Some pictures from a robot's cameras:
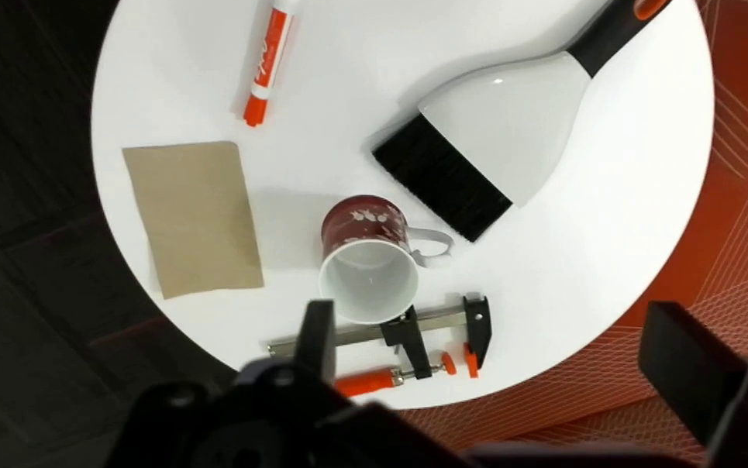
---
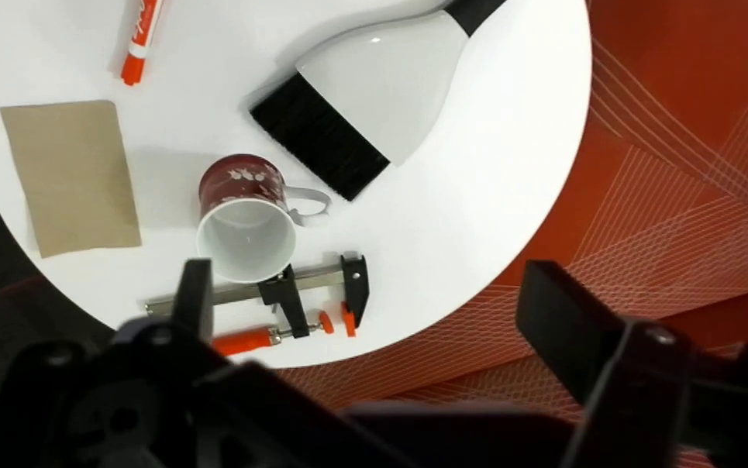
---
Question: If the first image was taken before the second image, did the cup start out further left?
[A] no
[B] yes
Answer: A

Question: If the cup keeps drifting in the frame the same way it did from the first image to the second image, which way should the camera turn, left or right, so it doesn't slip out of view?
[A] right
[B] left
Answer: B

